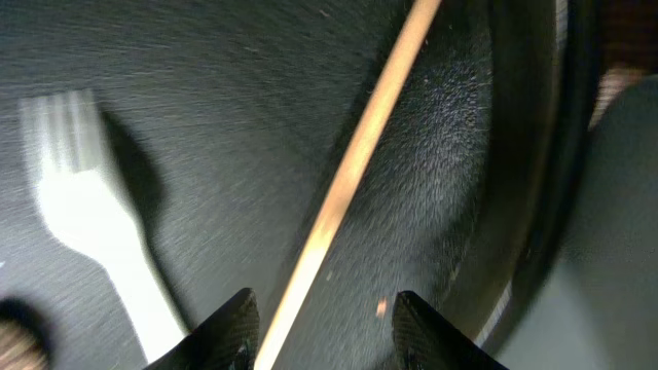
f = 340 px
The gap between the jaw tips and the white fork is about 8.7 cm.
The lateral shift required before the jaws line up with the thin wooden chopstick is 1.6 cm to the right.
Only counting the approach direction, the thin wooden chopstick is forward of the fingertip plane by 2.4 cm.
